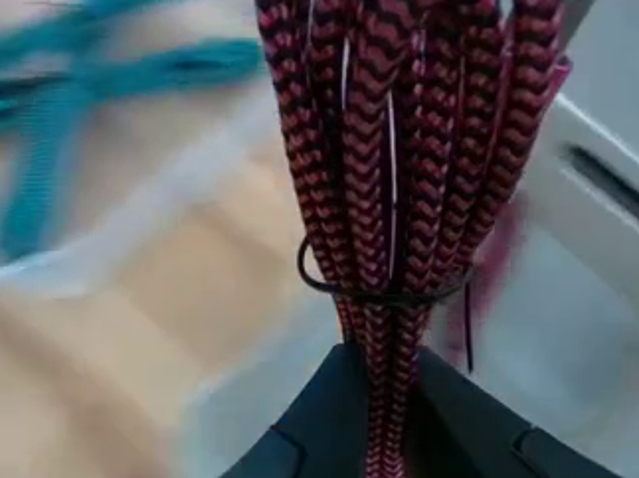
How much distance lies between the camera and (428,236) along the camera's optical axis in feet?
0.285

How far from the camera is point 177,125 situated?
0.325m

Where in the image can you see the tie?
[386, 342]

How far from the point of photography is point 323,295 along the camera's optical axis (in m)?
0.305

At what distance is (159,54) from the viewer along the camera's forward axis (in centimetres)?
33.4

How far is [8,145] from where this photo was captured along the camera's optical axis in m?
0.317

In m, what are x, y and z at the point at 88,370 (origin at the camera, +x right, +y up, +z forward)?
(-0.104, -0.059, 0.289)

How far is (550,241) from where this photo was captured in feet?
1.009

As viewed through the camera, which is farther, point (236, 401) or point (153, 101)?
point (153, 101)

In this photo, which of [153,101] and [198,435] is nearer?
[198,435]

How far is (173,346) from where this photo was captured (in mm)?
294

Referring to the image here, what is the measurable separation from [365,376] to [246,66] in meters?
0.253

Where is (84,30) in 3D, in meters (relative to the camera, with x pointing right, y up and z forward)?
(-0.110, 0.097, 0.308)

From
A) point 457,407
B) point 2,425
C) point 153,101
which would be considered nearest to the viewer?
point 457,407

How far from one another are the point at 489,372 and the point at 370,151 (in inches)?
9.42

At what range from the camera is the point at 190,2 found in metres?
0.346

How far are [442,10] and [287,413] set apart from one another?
51mm

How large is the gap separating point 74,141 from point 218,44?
85 mm
